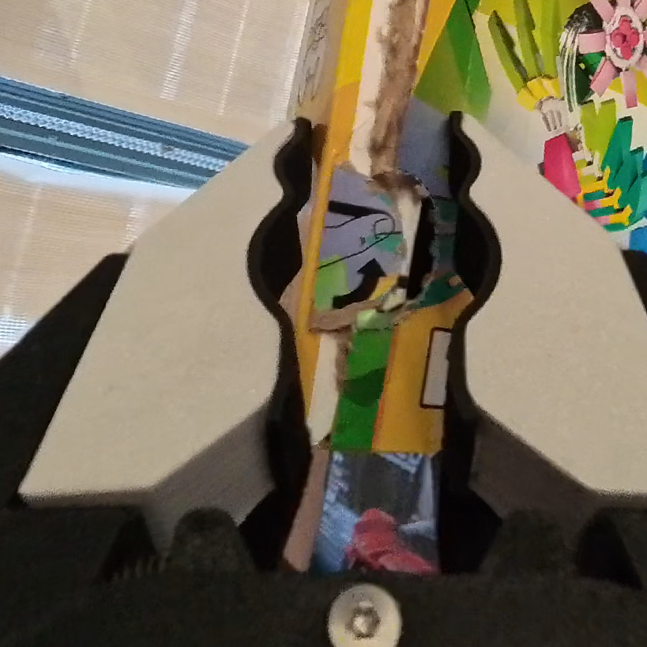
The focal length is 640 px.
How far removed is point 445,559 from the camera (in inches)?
15.51

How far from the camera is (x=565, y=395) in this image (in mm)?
74

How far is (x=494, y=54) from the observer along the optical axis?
14.9cm

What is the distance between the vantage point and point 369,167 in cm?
14.0

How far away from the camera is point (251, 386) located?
7.9 centimetres

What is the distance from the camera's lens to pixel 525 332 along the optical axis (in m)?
0.081

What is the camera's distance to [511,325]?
0.269 ft

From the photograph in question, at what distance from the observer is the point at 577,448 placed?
6.9cm

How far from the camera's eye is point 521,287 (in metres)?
0.086
